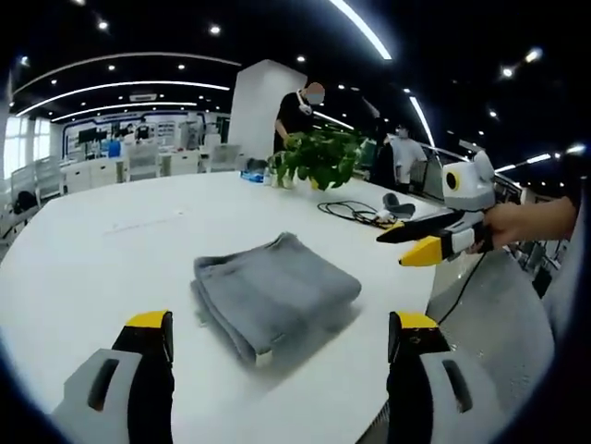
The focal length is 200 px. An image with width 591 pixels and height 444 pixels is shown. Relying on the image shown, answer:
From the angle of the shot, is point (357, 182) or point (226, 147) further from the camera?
point (226, 147)

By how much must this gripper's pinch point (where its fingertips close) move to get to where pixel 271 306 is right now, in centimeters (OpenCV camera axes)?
(-1.6, 3.6, 7.2)

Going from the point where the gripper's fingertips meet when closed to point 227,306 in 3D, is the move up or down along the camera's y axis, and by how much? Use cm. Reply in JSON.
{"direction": "down", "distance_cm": 4.0}

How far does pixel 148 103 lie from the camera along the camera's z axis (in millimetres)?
3945

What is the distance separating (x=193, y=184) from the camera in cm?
80.7

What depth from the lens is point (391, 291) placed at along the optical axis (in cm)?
31.8

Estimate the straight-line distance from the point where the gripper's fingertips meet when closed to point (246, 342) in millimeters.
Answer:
73

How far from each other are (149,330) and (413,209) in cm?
86.7

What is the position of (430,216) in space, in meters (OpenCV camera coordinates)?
(0.204, -0.012, 0.229)

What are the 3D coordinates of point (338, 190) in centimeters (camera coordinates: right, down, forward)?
(28.9, -20.5, 111.8)

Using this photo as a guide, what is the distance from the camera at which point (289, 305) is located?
0.197 meters

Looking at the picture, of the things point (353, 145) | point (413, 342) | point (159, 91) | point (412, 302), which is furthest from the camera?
point (159, 91)

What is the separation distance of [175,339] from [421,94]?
474.3 centimetres

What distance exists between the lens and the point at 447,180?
0.680 ft

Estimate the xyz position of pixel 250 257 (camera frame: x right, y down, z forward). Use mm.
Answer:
(-58, 49, 291)

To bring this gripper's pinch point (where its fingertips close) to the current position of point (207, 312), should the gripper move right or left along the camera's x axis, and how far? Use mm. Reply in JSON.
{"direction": "left", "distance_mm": 107}

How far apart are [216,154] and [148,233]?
2598 mm

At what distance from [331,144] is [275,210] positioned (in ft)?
1.106

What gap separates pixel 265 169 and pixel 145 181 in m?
0.631

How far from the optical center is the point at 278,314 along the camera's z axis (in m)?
0.183

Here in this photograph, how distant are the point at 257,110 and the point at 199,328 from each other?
3580 mm

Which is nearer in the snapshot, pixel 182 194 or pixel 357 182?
pixel 182 194

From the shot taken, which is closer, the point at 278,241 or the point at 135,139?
the point at 278,241

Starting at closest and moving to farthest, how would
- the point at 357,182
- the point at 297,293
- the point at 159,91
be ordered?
1. the point at 297,293
2. the point at 357,182
3. the point at 159,91

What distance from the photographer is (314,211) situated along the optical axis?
0.681 meters

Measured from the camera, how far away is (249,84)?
3061mm

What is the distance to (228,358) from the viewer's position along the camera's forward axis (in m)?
0.171
